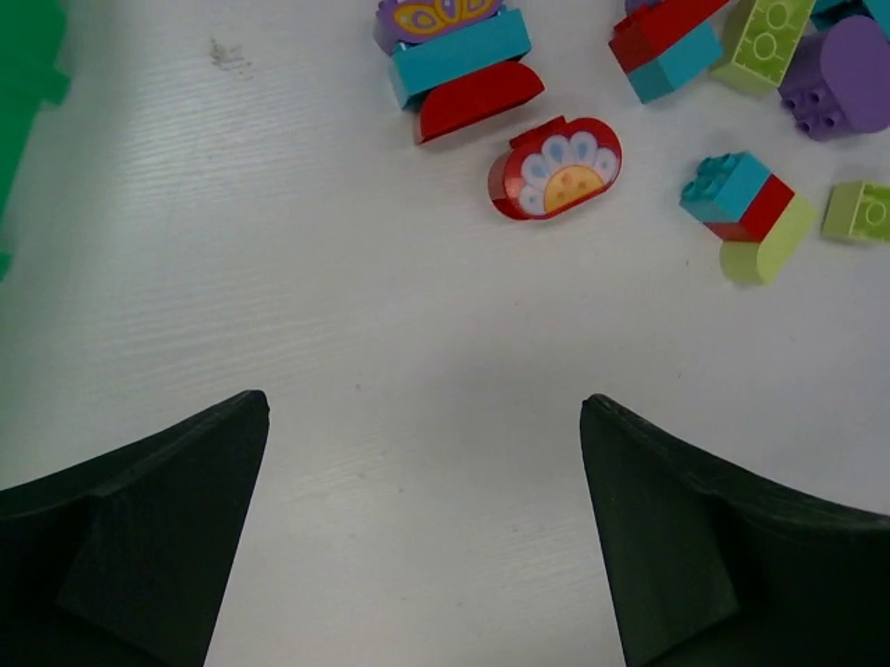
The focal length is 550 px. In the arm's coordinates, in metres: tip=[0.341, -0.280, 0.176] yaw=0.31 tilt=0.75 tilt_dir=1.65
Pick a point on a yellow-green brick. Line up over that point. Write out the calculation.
Yellow-green brick: pixel (857, 216)
Going straight down, the gripper lands at: (372, 329)
Offset right in the image ≈ 0.277 m
Offset up in the image ≈ 0.064 m
Image right, in the arm's axes = (cos(yaw), sin(yaw)) = (cos(0.31), sin(0.31)) = (0.952, 0.305)
Image up, in the arm's axes = (-sin(yaw), cos(yaw)) = (-0.305, 0.952)
Move = offset right × image right + offset up × image up = 0.277 × (0.952, 0.305) + 0.064 × (-0.305, 0.952) = (0.244, 0.145) m
New position = tip + move = (0.341, -0.280) + (0.244, 0.145) = (0.585, -0.135) m
Length of the move = √(0.244² + 0.145²) = 0.284 m
Lined up before moving (within 0.02 m)? 0.284 ≥ 0.02, so no
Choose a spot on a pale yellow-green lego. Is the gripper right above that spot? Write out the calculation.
Pale yellow-green lego: pixel (765, 28)
Going straight down, the gripper lands at: (372, 329)
Offset right in the image ≈ 0.202 m
Offset up in the image ≈ 0.157 m
Image right, in the arm's axes = (cos(yaw), sin(yaw)) = (cos(0.31), sin(0.31)) = (0.952, 0.305)
Image up, in the arm's axes = (-sin(yaw), cos(yaw)) = (-0.305, 0.952)
Move = offset right × image right + offset up × image up = 0.202 × (0.952, 0.305) + 0.157 × (-0.305, 0.952) = (0.144, 0.211) m
New position = tip + move = (0.341, -0.280) + (0.144, 0.211) = (0.485, -0.069) m
Length of the move = √(0.144² + 0.211²) = 0.255 m
Lined up (within 0.02 m)? 0.255 ≥ 0.02, so no
